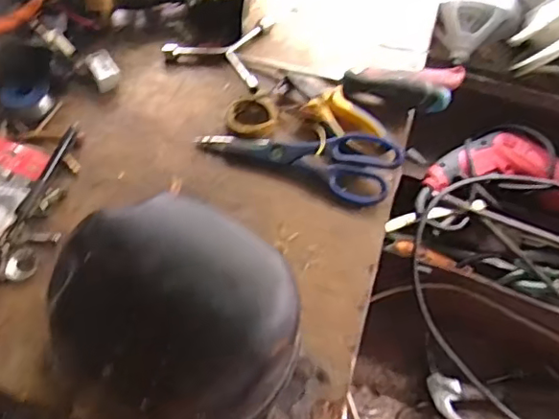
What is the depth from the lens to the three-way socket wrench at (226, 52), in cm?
69.9
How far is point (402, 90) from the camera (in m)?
0.61
